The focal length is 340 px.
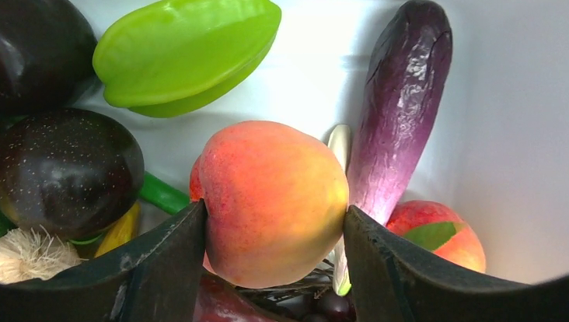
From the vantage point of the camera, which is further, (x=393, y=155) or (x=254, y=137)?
(x=393, y=155)

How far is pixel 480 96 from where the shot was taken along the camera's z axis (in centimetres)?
20.4

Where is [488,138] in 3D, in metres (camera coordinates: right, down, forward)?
(0.121, -0.013, 0.200)

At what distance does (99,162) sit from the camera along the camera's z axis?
148mm

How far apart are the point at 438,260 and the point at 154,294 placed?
7.3 cm

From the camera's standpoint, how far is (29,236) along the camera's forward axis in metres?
0.146

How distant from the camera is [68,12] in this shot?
15.7 cm

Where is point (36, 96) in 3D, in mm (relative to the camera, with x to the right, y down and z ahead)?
(-111, -29, 148)

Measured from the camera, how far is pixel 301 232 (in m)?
0.123

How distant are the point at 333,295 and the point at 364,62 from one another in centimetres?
15.1

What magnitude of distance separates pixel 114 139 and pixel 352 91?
0.141m

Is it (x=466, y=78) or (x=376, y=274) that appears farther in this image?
(x=466, y=78)

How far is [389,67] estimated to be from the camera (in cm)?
18.3

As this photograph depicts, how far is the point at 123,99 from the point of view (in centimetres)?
16.0

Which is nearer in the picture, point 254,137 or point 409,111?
point 254,137

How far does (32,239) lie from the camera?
0.477ft

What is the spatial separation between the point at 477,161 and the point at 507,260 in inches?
2.37
